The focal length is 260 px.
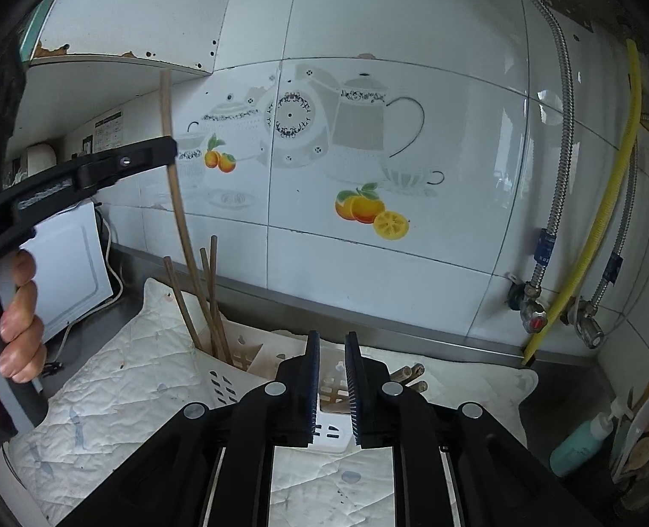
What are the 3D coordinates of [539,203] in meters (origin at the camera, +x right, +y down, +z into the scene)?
(0.281, -0.083, 0.254)

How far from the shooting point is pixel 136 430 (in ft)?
0.802

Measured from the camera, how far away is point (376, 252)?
1.162 feet

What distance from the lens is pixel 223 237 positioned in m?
0.423

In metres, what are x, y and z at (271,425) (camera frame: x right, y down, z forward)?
(-0.015, 0.046, 0.064)

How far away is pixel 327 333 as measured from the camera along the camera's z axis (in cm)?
39.9

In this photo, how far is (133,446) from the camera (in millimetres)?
220

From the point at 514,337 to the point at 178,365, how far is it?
564 mm

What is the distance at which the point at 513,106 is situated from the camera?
0.221 meters

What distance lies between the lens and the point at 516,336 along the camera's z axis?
0.327 metres

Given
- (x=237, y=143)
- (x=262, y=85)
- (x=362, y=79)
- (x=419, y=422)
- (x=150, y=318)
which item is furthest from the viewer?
(x=150, y=318)

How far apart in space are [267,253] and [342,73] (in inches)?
11.36

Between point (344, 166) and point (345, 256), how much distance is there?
0.124 metres

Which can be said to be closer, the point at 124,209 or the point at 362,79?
the point at 362,79

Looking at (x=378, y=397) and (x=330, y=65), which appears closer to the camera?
(x=378, y=397)

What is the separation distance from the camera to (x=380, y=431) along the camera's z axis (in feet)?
0.204

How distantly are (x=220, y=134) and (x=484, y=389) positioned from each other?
1.936 feet

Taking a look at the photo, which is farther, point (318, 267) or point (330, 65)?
point (318, 267)

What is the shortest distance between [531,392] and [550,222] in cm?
30.0

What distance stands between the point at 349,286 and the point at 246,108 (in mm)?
309

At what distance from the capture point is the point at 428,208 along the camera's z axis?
1.019 feet

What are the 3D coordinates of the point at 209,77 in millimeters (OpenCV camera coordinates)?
(-186, -303, 317)

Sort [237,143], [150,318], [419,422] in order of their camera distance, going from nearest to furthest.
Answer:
1. [419,422]
2. [237,143]
3. [150,318]
